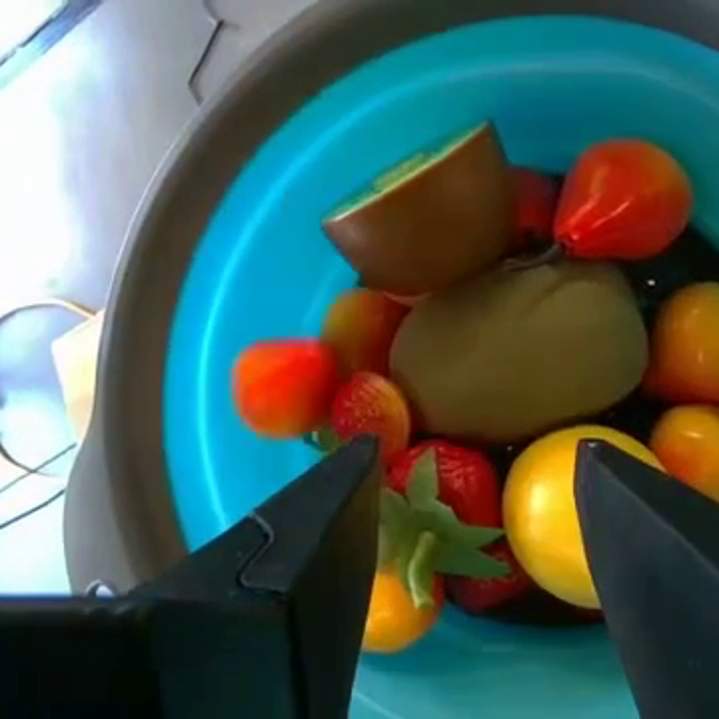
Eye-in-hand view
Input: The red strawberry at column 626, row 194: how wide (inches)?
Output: It measures about 1.2 inches.
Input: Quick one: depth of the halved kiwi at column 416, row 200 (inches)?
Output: The camera is 5.8 inches from the halved kiwi at column 416, row 200.
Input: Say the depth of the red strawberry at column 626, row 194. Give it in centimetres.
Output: 15.1 centimetres.
